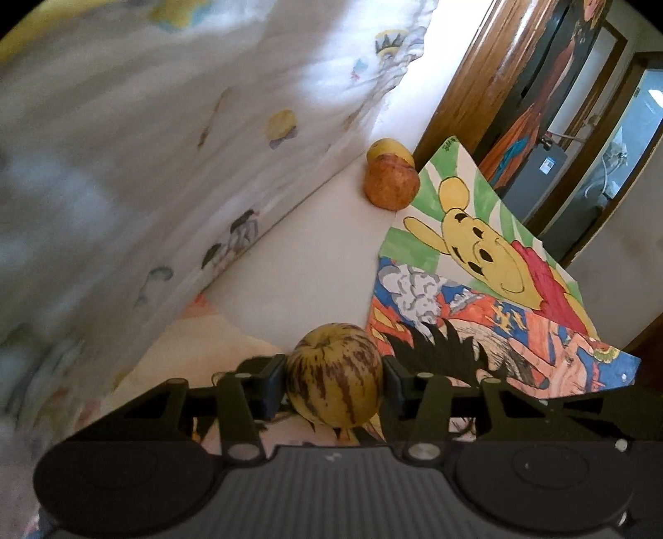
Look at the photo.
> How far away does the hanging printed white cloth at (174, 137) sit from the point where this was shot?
Roughly 0.053 metres
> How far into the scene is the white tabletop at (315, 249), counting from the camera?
Roughly 0.251 metres
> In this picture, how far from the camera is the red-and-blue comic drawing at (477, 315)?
Roughly 0.256 metres
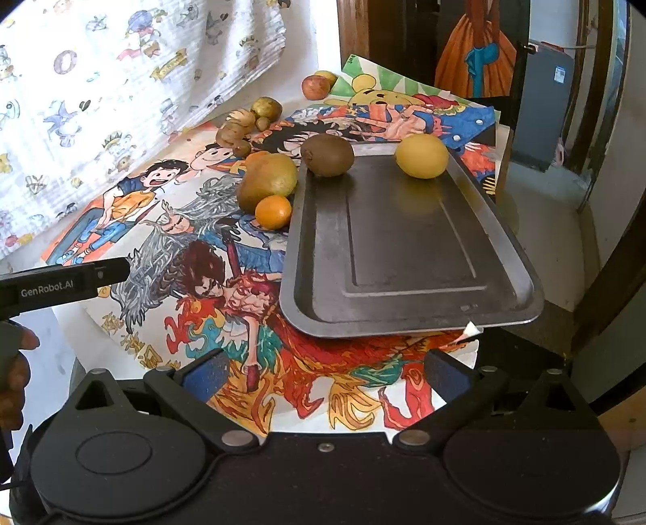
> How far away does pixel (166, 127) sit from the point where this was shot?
Roughly 0.384 metres
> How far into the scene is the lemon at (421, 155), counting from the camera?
Roughly 0.301 metres
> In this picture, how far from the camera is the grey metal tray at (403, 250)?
Roughly 0.254 metres
